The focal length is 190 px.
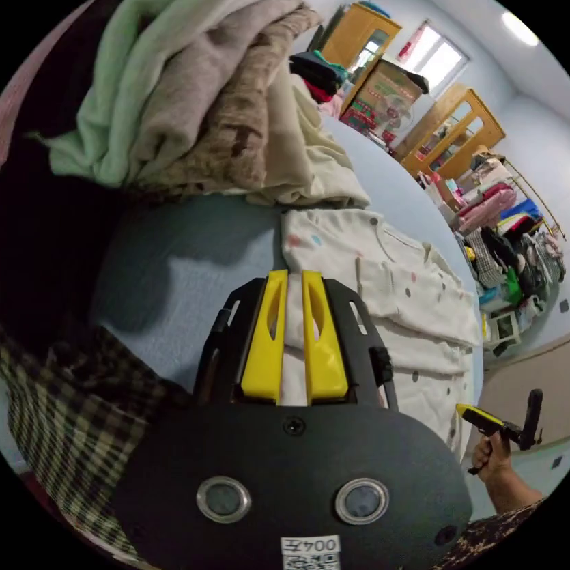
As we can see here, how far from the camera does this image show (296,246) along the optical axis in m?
0.27

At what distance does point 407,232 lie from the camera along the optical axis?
448 mm

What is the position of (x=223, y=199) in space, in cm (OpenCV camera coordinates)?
(-10.1, -13.7, 28.7)

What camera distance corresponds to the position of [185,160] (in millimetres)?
115

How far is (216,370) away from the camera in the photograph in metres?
0.07

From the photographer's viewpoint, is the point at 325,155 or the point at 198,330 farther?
the point at 325,155

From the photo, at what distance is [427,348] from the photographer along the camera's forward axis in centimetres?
31.0

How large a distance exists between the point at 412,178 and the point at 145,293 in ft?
3.35

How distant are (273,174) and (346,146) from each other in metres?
0.53

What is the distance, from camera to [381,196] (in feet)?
1.55

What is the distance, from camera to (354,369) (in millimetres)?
67

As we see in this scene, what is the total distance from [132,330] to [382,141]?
2.64m

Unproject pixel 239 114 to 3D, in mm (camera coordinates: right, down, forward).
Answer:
(-34, -121, 103)

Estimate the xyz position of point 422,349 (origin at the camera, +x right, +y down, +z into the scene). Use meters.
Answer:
(0.262, 0.126, 0.303)

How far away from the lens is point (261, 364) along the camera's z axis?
0.235 feet

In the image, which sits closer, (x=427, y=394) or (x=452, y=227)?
(x=427, y=394)

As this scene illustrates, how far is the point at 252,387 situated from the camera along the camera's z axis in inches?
2.51

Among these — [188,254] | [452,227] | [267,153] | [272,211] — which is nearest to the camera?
[267,153]

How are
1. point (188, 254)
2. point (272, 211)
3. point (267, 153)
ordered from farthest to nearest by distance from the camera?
point (272, 211) > point (188, 254) > point (267, 153)

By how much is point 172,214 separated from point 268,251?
0.516 feet

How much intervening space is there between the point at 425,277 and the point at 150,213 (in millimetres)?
557

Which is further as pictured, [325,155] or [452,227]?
[452,227]

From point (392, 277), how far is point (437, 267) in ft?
0.89
